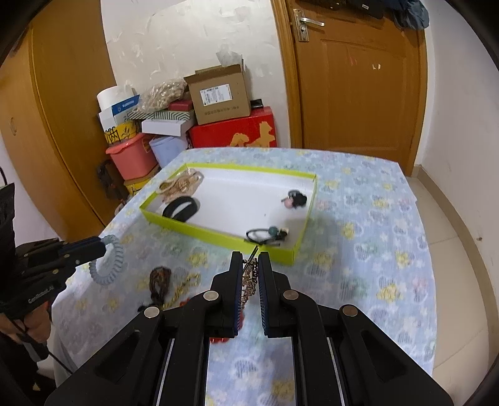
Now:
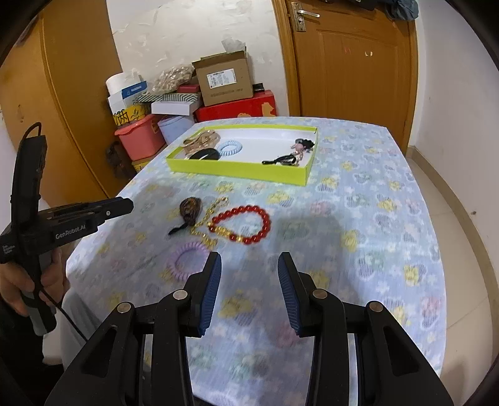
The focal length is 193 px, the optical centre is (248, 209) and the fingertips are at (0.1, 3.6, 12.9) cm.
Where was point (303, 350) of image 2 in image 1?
out of view
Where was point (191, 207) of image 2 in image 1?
[160, 280]
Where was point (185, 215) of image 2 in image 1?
[153, 293]
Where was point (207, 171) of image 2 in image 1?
[181, 231]
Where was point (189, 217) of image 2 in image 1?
[156, 297]
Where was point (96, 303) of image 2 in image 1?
[78, 359]
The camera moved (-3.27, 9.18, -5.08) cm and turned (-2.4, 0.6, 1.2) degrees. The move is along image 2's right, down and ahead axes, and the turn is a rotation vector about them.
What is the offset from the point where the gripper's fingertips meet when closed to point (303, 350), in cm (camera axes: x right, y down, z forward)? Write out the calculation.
Same point in image 1: out of view, so can't triangulate
Depth by eye ≈ 12.9 cm
Right of the camera ≈ 4.8 cm
Down from the camera ≈ 12.2 cm
Offset = (right, down, depth) − fingertips = (4.8, 12.2, 12.9) − (0.1, 3.6, 12.9) = (4.7, 8.6, 0.0) cm
Between the fingers? no
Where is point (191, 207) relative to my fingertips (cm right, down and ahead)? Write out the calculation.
Same point in image 1: (160, 280)
Lens distortion: too large to triangulate
Depth by eye ≈ 27.2 cm
Right of the camera ≈ -8.3 cm
Down from the camera ≈ -0.3 cm
Offset = (right, down, depth) − fingertips = (-8.3, -0.3, 27.2) − (0.1, 3.6, 12.9) = (-8.4, -3.9, 14.3) cm
Between the fingers? no
